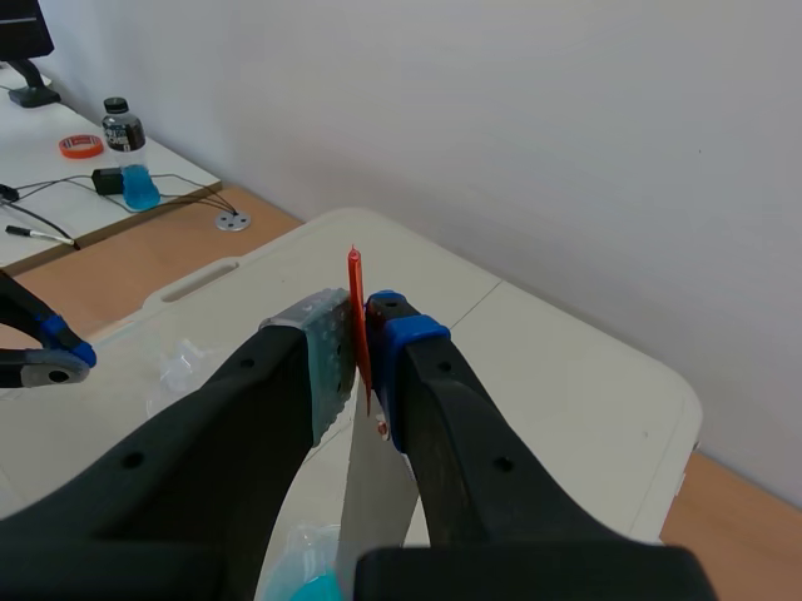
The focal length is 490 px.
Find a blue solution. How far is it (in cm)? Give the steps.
Pixel: (140, 193)
Edge pixels: (134, 166), (145, 209)
Apparent size = √((145 − 134)² + (209 − 166)²) = 44 px
Real size ≈ 9.1 cm
Depth = focal length × real size ÷ apparent size = 490 × 9.1 ÷ 44 = 101.3 cm
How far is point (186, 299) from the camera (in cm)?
56.7
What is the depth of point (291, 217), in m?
1.094
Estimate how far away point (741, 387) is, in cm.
67.4
